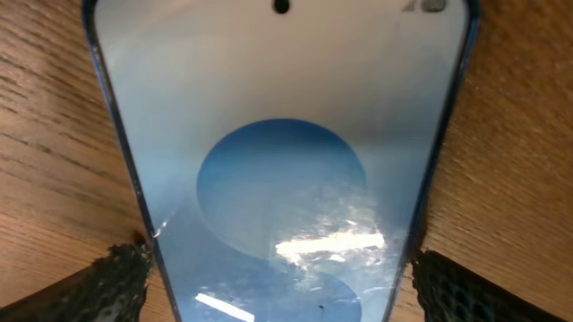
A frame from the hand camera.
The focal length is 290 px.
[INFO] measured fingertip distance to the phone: 6 cm
